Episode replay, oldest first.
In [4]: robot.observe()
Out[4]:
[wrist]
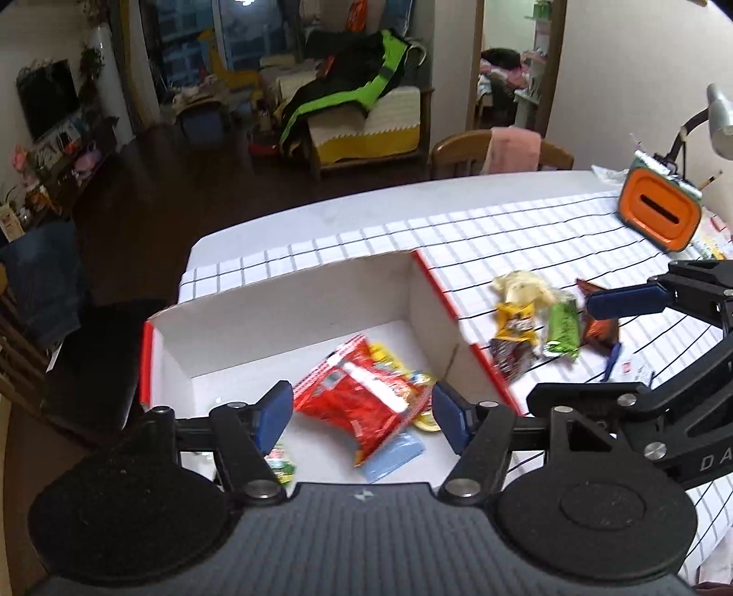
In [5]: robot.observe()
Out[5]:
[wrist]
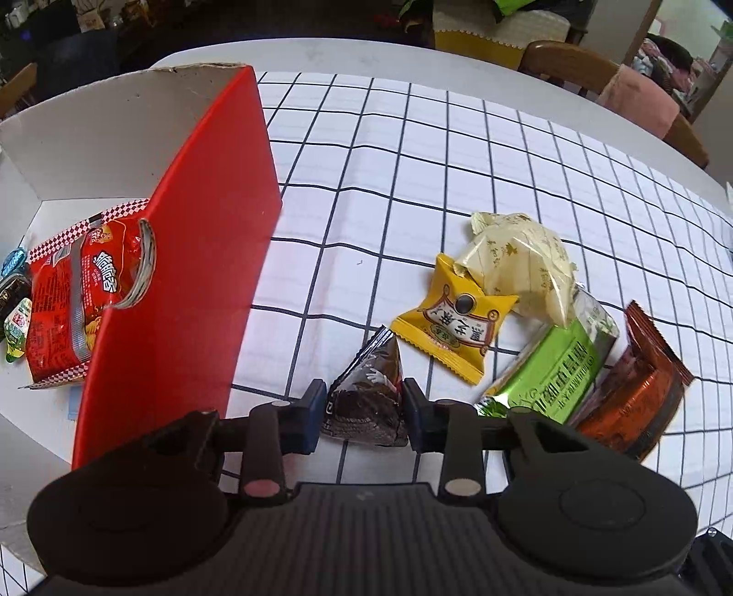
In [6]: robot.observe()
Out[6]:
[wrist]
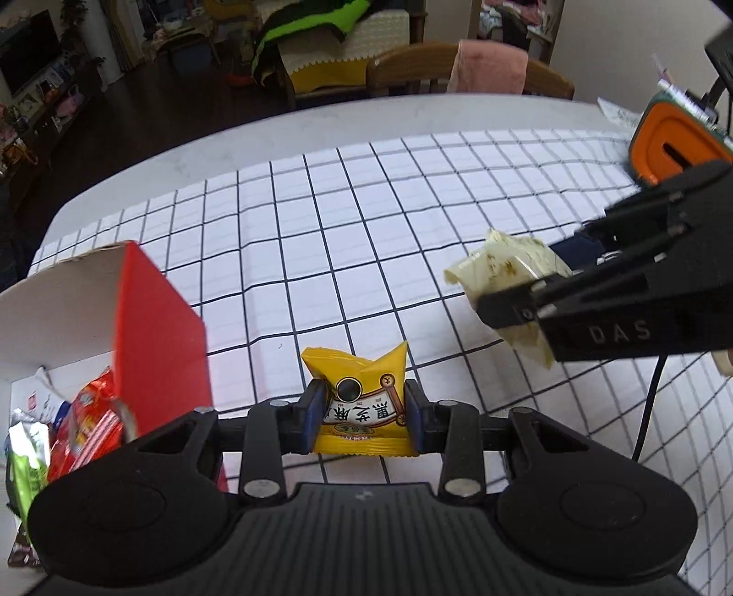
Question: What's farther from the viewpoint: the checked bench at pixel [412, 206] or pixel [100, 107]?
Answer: pixel [100, 107]

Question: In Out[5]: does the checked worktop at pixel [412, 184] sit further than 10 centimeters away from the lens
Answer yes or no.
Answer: Yes

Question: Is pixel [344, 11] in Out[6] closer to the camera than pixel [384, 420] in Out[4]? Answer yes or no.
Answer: No

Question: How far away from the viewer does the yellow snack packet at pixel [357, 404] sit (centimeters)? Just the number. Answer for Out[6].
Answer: 14.4

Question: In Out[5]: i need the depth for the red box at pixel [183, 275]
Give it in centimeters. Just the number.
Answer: 11.2

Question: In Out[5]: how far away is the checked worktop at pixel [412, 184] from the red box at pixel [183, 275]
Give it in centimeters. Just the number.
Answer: 17.6

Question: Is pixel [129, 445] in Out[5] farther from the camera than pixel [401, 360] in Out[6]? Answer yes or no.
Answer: No

